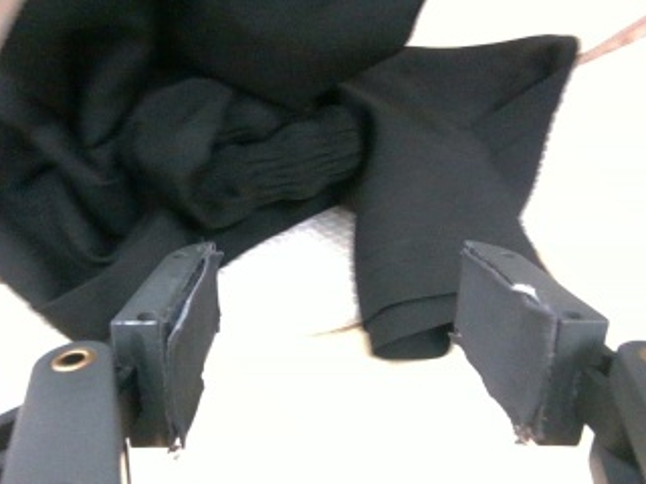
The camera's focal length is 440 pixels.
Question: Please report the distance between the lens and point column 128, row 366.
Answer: approximately 6.3 centimeters

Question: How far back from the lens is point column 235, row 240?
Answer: approximately 17.3 centimeters

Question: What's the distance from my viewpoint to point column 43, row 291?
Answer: approximately 15.1 centimeters

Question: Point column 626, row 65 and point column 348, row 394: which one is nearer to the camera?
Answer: point column 348, row 394

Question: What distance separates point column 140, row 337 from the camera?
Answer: approximately 6.3 centimeters

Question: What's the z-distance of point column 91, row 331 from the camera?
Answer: approximately 14.5 centimeters

